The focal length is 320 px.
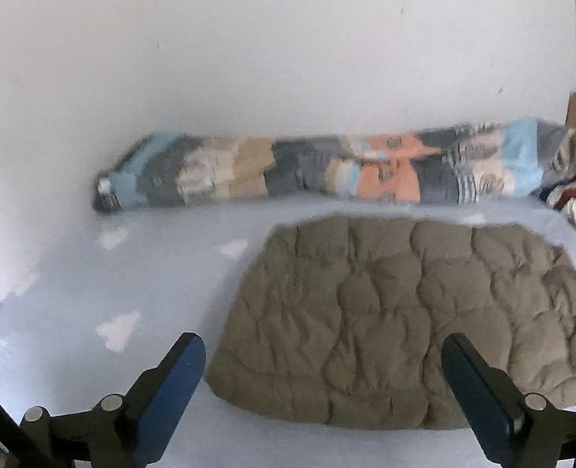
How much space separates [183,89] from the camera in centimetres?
126.6

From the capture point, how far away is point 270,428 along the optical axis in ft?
0.98

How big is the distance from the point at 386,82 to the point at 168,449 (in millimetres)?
1312

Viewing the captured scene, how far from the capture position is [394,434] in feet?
0.90

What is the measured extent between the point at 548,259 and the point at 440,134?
660mm

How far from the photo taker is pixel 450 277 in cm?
33.8

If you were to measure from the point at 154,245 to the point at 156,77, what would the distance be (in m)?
0.97

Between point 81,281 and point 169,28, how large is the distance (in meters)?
1.16

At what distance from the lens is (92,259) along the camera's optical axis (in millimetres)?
683

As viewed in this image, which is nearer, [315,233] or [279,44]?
[315,233]

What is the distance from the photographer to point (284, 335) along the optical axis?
1.050ft

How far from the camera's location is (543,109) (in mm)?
989

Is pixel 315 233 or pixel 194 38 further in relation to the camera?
pixel 194 38

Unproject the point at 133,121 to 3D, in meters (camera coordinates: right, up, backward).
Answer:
(-0.649, 0.463, -1.134)

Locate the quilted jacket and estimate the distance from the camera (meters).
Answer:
[413,321], 0.301 meters

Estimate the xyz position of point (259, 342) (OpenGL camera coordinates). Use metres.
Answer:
(-0.032, -0.112, -0.317)

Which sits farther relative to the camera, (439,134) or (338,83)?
(338,83)

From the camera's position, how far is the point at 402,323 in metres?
0.30
